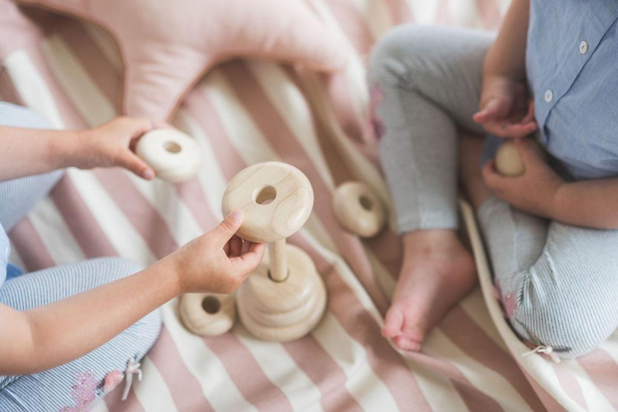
How far does the camera sit from the wooden ring near 269,201 in cm? Answer: 70.6 centimeters
Relative to the camera, is the spot at 79,113 farther off than the white drawstring ribbon near 129,376? Answer: yes
Which of the spot at 26,53 and the light wood toy near 283,264 is at the greater distance from the camera? Answer: the spot at 26,53
Depth of the spot at 92,312 from the viewer in cm? Answer: 67.5 centimeters
